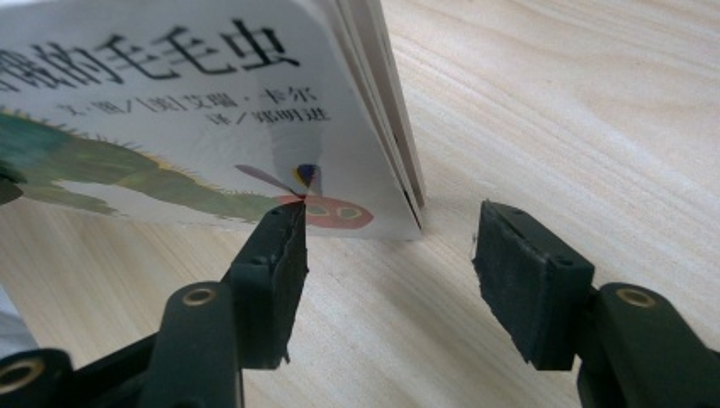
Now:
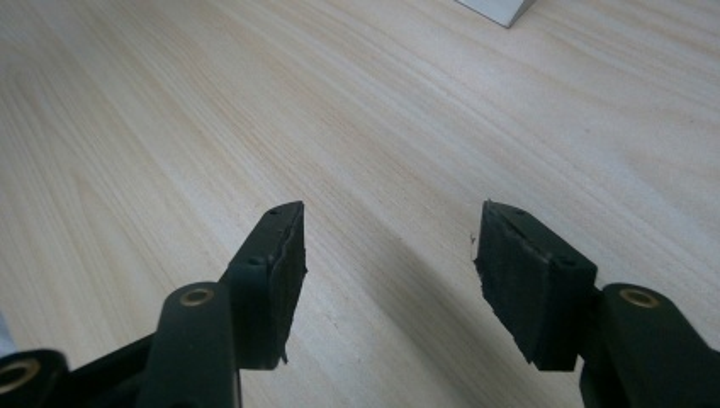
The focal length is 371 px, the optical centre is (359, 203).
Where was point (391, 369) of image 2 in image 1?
[393, 312]
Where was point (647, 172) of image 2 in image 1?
[604, 111]
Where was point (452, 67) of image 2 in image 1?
[423, 38]
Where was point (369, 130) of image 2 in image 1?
hidden
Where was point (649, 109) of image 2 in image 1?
[601, 57]
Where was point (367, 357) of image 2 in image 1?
[370, 305]
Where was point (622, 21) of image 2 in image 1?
out of view
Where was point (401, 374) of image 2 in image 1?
[402, 316]
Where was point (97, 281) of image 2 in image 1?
[108, 270]
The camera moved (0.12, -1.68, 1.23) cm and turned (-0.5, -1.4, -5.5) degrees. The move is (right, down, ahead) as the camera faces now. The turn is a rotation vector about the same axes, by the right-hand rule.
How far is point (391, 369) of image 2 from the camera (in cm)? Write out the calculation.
In image 1: (393, 312)
Lens distortion: small
With the camera's turn undone = (393, 312) rotated by (0.5, 1.4, 5.5) degrees = (392, 312)
Shift in y = 312 - 369 = -57 px
Pixels from centre = 312 - 203 = 109 px
Depth = (focal length * move down - pixels from centre * move ahead) / shift = (371 * (-1.68) - 109 * 1.23) / (-57) = (-623.28 - 134.07) / (-57) = -757.35 / (-57) = 13.3 cm
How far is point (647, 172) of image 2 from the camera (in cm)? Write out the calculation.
In image 1: (604, 111)
Lens distortion: small
With the camera's turn undone = (604, 111) rotated by (0.5, 1.4, 5.5) degrees = (626, 131)
Shift in y = 131 - 172 = -41 px
Pixels from centre = 131 - 203 = -72 px
Depth = (focal length * move down - pixels from centre * move ahead) / shift = (371 * (-1.68) - (-72) * 1.23) / (-41) = (-623.28 - (-88.56)) / (-41) = -534.72 / (-41) = 13.0 cm
